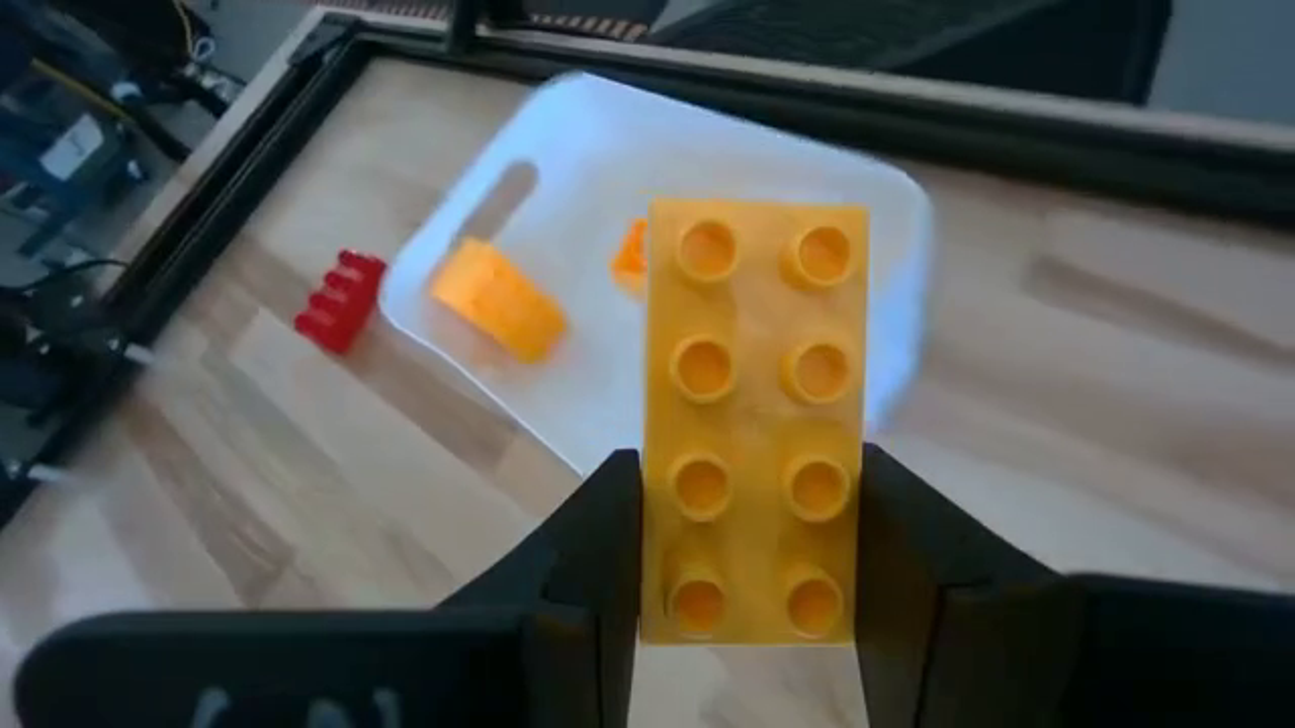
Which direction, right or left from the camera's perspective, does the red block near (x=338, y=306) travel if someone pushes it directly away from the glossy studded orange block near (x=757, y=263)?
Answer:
left
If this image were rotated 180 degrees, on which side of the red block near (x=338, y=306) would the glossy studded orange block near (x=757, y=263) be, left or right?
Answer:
left
